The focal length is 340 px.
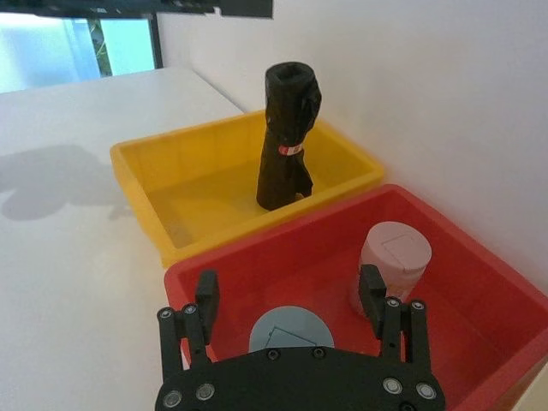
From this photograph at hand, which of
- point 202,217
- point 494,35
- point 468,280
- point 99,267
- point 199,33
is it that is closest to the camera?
point 494,35

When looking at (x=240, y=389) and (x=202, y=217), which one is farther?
(x=202, y=217)

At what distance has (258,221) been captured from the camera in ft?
0.93

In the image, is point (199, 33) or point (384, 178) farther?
point (199, 33)

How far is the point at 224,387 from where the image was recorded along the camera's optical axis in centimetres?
10.3

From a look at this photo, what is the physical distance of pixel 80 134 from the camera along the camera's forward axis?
0.48 meters

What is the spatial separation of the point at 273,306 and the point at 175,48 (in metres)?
0.67

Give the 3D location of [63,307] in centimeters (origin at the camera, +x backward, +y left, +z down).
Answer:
(-28.8, 18.3, 8.9)

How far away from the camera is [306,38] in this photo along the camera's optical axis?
0.41 metres

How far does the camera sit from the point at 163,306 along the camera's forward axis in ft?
0.97

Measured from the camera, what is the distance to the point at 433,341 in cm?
28.3

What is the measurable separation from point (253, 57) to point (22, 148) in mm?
346

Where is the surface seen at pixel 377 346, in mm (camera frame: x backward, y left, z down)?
(-279, -85, 118)

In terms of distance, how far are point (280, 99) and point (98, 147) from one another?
0.976 ft

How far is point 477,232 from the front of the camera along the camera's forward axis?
0.31 m

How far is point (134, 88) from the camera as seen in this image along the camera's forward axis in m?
0.60

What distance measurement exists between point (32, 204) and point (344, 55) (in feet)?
1.27

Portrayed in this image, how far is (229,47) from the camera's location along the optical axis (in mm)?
561

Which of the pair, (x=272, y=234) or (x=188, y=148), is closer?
(x=272, y=234)

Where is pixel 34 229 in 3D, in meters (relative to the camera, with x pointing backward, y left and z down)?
(-0.347, 0.251, 0.026)

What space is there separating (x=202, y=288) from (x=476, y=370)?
241mm

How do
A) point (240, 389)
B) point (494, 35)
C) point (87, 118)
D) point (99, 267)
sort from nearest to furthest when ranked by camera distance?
point (240, 389)
point (494, 35)
point (99, 267)
point (87, 118)

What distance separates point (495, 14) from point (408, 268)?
19.6 centimetres
